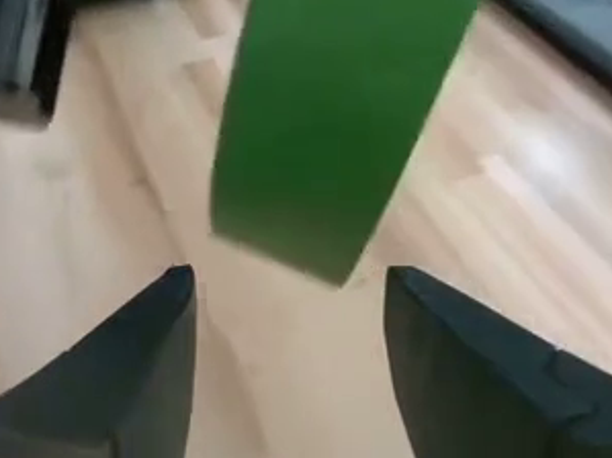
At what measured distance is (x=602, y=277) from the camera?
44.7 centimetres

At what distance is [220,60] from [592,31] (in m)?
2.069

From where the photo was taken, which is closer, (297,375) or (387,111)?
(387,111)

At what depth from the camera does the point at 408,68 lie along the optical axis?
80 millimetres

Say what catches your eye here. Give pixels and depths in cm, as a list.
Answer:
- roll [373,13]: 7.8 cm

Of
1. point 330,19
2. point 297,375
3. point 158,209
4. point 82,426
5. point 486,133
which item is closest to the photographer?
point 82,426

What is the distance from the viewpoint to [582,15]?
7.710ft

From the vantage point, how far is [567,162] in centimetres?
52.0

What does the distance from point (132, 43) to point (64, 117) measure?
0.114 metres

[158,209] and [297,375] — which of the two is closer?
[297,375]

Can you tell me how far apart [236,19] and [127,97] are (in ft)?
0.495

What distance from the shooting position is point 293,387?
37.5cm

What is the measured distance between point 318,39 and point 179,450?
56 millimetres

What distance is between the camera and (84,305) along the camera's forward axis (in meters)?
0.395

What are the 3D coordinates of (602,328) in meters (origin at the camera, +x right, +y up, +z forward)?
(0.174, -0.058, 0.420)

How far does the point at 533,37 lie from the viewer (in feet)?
2.081

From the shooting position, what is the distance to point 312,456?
35.0 cm

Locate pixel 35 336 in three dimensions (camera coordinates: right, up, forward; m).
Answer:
(-0.158, -0.063, 0.378)
